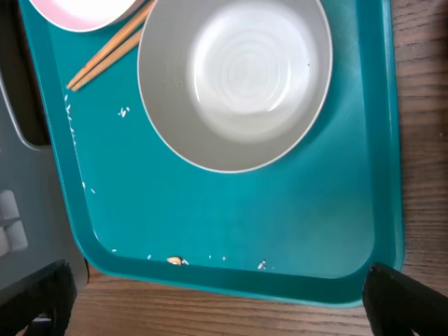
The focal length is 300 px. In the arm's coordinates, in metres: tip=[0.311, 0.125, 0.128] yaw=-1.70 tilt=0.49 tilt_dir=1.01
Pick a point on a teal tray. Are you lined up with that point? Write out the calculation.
Teal tray: pixel (304, 214)
Where the gripper would land: (301, 178)
Error right in the image ≈ 0.004 m
Error up in the image ≈ -0.027 m
Image right, in the arm's axes = (cos(yaw), sin(yaw)) = (cos(-1.70), sin(-1.70)) = (-0.129, -0.992)
Image up, in the arm's axes = (-sin(yaw), cos(yaw)) = (0.992, -0.129)
Move = error right × image right + error up × image up = 0.004 × (-0.129, -0.992) + (-0.027) × (0.992, -0.129) = (-0.027, 0.000) m
Goal = tip + move = (0.311, 0.125) + (-0.027, 0.000) = (0.284, 0.125) m
Distance to move = √((-0.027)² + 0.000²) = 0.027 m
Lined up (within 0.02 m)? 0.027 ≥ 0.02, so no
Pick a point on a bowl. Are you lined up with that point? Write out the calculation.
Bowl: pixel (235, 56)
Where the gripper would land: (301, 178)
Error right in the image ≈ -0.050 m
Error up in the image ≈ 0.082 m
Image right, in the arm's axes = (cos(yaw), sin(yaw)) = (cos(-1.70), sin(-1.70)) = (-0.129, -0.992)
Image up, in the arm's axes = (-sin(yaw), cos(yaw)) = (0.992, -0.129)
Move = error right × image right + error up × image up = -0.050 × (-0.129, -0.992) + 0.082 × (0.992, -0.129) = (0.088, 0.039) m
Goal = tip + move = (0.311, 0.125) + (0.088, 0.039) = (0.399, 0.164) m
Distance to move = √(0.088² + 0.039²) = 0.096 m
Lined up (within 0.02 m)? 0.096 ≥ 0.02, so no
